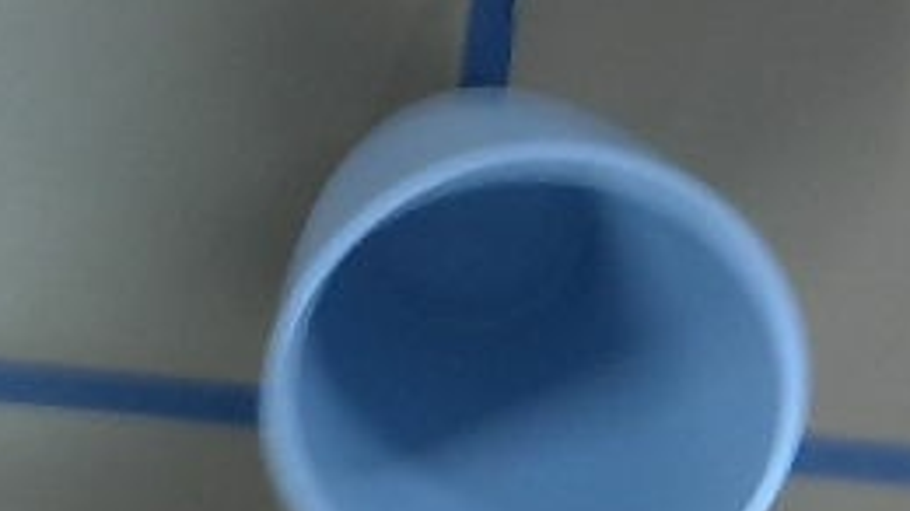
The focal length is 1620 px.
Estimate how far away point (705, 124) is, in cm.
33.4
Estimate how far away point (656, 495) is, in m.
0.268
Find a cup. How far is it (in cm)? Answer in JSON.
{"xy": [537, 376], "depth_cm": 32.4}
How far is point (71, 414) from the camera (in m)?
0.353
